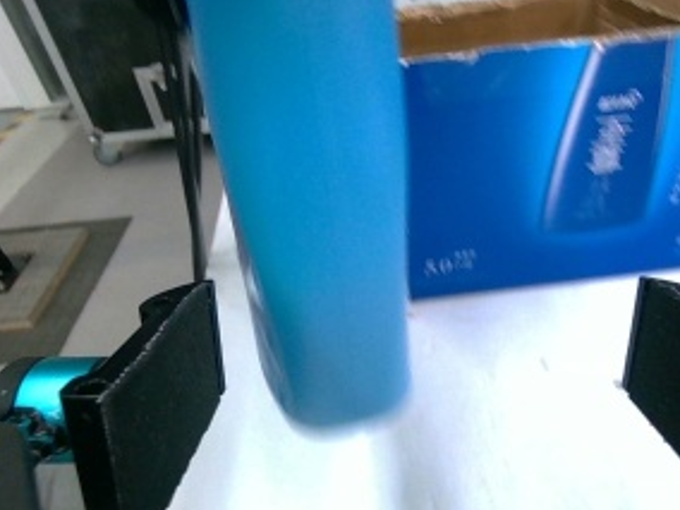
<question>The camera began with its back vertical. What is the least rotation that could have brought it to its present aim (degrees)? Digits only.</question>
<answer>39</answer>
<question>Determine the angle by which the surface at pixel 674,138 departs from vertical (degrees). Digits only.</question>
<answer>0</answer>
